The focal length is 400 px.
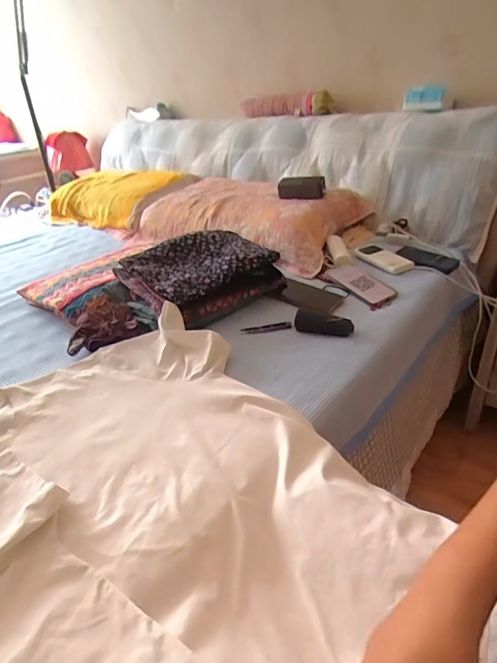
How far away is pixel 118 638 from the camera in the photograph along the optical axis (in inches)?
14.11

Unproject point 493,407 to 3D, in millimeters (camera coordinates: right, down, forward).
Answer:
(691, 214, 1138)

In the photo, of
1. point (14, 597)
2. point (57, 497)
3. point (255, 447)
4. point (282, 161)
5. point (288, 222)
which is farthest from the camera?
point (282, 161)

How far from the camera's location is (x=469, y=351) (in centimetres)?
107.7

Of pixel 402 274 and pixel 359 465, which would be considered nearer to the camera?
pixel 359 465

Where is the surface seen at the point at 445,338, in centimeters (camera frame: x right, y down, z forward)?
(47.3, 1.8, 97.3)

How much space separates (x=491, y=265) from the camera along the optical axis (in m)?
1.168

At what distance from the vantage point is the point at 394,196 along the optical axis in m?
1.140

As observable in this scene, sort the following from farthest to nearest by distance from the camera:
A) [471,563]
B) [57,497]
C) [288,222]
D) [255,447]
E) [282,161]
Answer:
[282,161], [288,222], [255,447], [57,497], [471,563]

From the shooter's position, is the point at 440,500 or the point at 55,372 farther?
the point at 440,500

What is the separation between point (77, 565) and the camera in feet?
1.358

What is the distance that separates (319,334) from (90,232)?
1062 millimetres

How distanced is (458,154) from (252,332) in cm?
75.7

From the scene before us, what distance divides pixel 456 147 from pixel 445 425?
2.496 ft

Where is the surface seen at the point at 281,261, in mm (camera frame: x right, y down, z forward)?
(85, -177, 1028)

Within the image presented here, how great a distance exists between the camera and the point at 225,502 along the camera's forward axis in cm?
47.9

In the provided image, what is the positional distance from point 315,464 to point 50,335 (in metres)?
0.601

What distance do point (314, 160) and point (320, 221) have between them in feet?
1.059

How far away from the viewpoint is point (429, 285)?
0.915 m

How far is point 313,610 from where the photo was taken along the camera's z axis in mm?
404

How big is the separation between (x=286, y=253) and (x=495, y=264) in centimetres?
63.0

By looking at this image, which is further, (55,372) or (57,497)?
(55,372)

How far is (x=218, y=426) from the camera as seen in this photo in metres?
0.576
